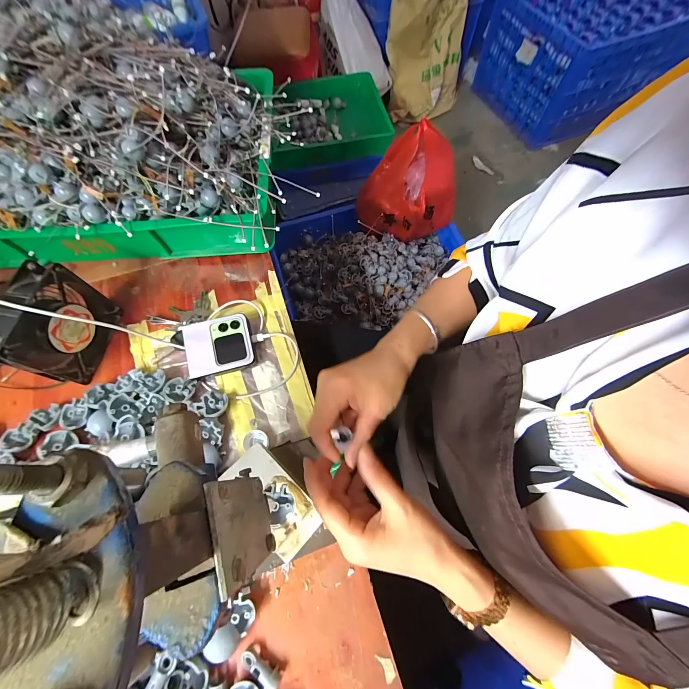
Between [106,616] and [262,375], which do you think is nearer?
[106,616]

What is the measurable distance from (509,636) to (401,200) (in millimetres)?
890

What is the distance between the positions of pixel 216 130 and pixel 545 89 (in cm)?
230.3

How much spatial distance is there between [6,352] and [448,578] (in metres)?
0.487

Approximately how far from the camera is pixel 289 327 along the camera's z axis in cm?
45.0

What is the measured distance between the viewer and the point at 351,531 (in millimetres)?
238

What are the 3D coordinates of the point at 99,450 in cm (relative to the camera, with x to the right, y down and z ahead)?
(-15.9, 6.9, 19.7)

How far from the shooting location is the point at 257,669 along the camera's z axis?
296 mm

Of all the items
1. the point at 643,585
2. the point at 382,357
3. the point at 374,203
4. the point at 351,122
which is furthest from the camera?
the point at 351,122

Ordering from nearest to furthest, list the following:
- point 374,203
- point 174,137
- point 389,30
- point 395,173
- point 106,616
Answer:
point 106,616 < point 174,137 < point 395,173 < point 374,203 < point 389,30

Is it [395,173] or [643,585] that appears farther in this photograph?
[395,173]

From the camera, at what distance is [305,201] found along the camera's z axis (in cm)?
112.1

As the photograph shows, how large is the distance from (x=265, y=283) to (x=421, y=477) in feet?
1.196

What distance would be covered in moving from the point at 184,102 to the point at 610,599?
706 mm

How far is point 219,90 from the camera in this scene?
47.0 centimetres

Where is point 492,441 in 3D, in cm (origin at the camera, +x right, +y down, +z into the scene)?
(10.7, 7.0, 21.8)

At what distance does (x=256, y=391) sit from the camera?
0.415 metres

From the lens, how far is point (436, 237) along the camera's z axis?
107.9cm

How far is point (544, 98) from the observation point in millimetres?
1840

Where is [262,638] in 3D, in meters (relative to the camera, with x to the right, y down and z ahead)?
(-0.085, 0.307, 0.316)

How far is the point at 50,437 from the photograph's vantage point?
38.1 cm

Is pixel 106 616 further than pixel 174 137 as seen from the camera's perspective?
No

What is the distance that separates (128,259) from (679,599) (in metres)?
0.709
